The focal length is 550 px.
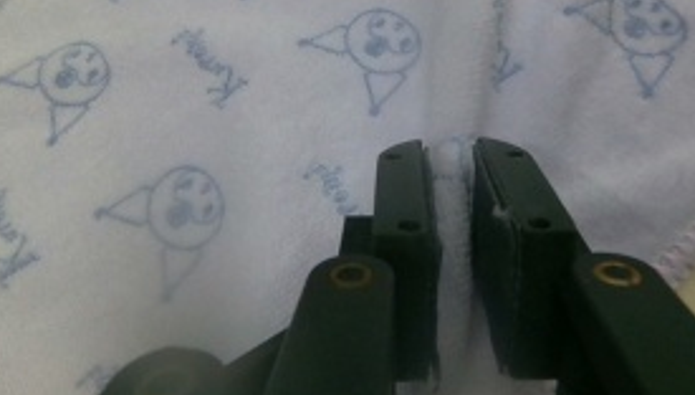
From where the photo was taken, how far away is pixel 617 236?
9.5 centimetres

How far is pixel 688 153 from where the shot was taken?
0.316 ft

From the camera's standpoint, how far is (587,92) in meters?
0.107

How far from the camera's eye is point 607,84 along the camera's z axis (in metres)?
0.107

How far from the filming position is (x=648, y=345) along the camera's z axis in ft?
0.179

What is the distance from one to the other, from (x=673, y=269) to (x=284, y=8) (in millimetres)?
113

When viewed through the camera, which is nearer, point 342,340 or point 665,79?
point 342,340

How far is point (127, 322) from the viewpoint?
0.380 feet

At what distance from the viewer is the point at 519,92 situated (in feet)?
0.359

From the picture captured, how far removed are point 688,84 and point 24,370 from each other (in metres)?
0.142

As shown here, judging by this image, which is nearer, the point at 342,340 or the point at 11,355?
the point at 342,340

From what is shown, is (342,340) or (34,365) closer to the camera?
(342,340)

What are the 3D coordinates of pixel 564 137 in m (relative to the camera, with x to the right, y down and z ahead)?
(0.043, -0.012, 0.104)

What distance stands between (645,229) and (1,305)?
129mm

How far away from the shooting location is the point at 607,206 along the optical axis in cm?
9.7

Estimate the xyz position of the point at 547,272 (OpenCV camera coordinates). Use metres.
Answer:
(0.026, 0.010, 0.071)

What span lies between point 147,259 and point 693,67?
121 millimetres
